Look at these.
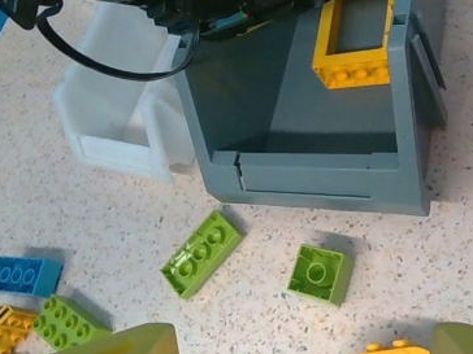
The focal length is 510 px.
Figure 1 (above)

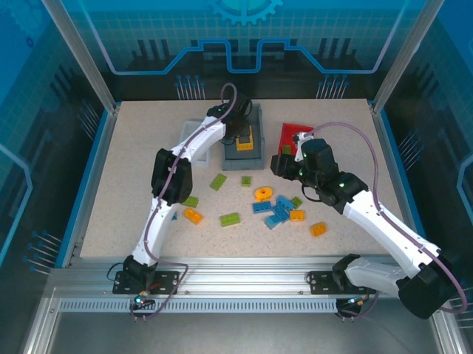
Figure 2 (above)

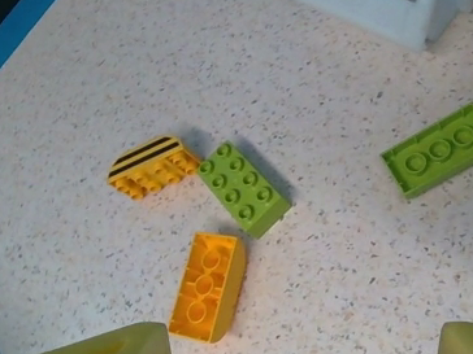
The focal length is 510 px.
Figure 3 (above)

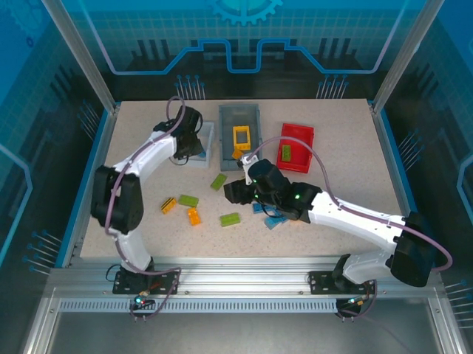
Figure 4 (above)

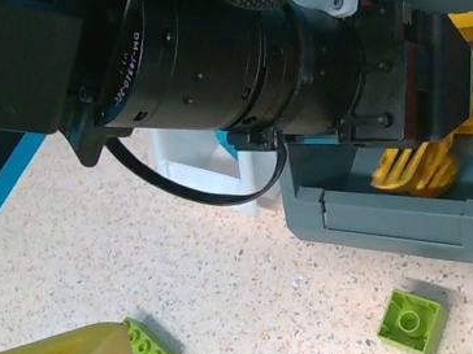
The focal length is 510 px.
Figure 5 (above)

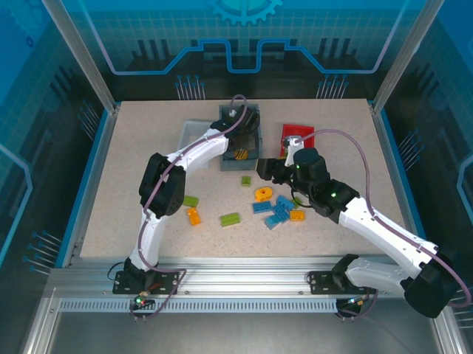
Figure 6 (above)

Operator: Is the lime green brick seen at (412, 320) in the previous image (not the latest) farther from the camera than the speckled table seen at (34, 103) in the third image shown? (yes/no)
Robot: No
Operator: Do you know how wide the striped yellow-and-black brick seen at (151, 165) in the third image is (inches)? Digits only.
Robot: 1.4
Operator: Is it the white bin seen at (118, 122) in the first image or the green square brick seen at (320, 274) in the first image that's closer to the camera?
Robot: green square brick
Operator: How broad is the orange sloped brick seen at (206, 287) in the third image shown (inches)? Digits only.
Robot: 1.4
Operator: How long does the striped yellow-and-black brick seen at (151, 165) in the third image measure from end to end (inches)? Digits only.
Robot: 2.4
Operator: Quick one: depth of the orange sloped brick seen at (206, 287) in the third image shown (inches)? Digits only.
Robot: 12.4
